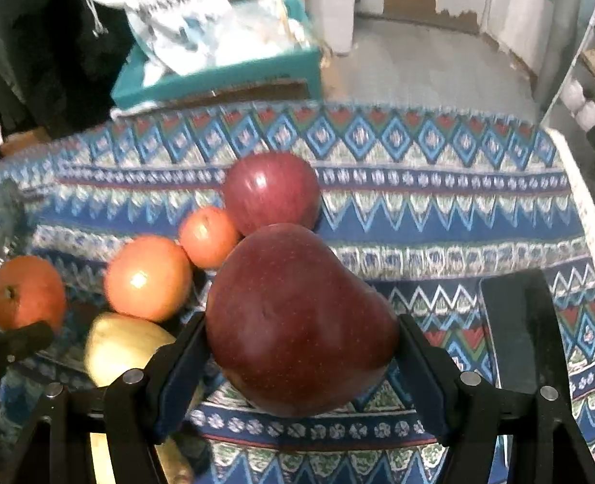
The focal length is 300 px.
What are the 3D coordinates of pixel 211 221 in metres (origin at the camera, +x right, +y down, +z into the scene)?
(-0.061, -0.015, 0.204)

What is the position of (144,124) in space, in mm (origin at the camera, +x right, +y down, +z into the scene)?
(-172, -131, 285)

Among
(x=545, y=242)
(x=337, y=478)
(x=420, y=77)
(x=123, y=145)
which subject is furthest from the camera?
(x=420, y=77)

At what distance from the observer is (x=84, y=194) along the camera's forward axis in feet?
0.830

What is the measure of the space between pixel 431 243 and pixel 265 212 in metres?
0.138

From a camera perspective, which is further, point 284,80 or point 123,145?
point 284,80

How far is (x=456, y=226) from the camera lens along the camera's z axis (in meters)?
0.232

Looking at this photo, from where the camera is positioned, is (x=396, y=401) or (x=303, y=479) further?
(x=396, y=401)

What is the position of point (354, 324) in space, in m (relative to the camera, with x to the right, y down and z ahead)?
(0.017, 0.024, 0.084)

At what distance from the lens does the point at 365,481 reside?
146 millimetres

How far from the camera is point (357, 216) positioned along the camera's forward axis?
244mm

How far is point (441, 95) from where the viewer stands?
2.805ft

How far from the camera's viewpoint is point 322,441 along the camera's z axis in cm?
16.5

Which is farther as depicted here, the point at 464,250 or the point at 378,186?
the point at 378,186

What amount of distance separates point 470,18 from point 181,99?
1606 mm

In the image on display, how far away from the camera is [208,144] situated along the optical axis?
0.274m

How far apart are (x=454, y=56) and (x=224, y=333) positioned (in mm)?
1425

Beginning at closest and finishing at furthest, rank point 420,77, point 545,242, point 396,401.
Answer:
point 396,401 → point 545,242 → point 420,77

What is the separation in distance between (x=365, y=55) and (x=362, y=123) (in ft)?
3.163

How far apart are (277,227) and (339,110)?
20.9cm

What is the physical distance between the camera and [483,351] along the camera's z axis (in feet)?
0.605

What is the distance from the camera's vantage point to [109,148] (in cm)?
27.8

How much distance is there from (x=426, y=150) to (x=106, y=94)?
29.79 inches
